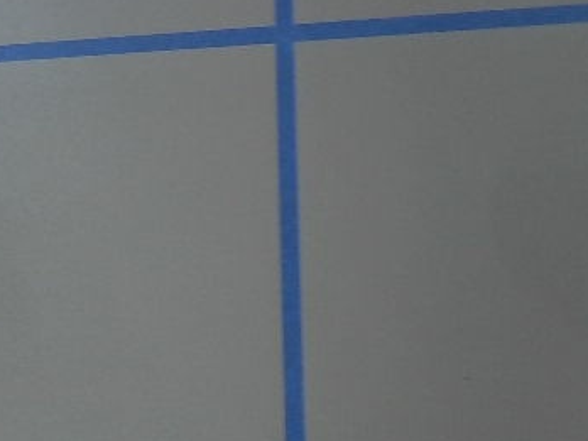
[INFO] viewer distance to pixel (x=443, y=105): 41 centimetres
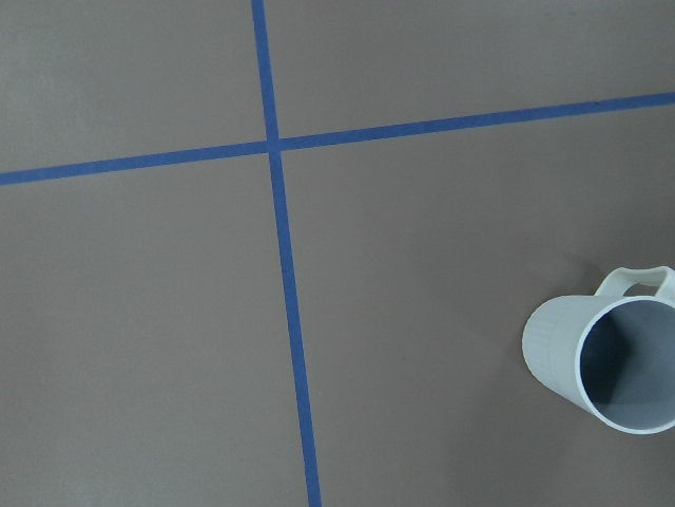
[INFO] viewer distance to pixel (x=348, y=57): 40 centimetres
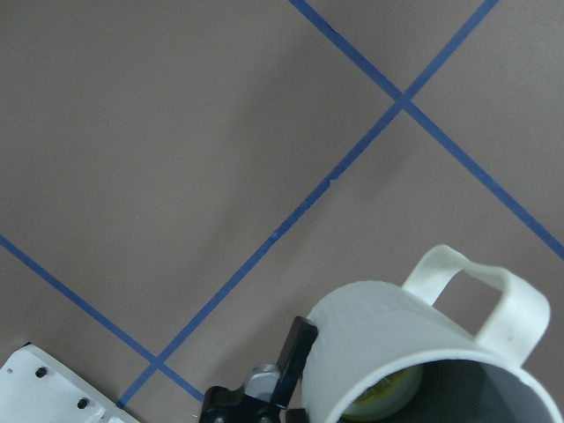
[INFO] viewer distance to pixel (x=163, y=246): 44 centimetres
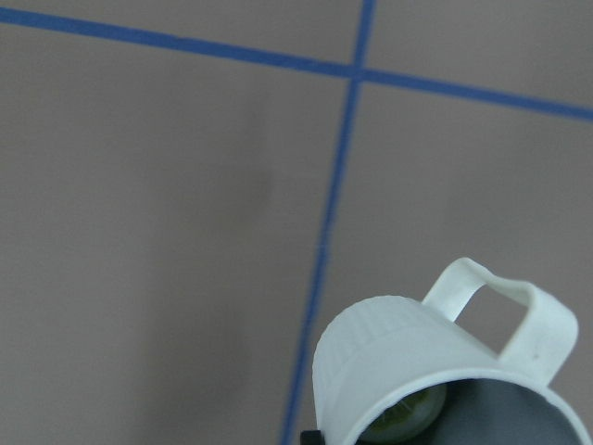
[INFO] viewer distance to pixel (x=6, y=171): 33 centimetres
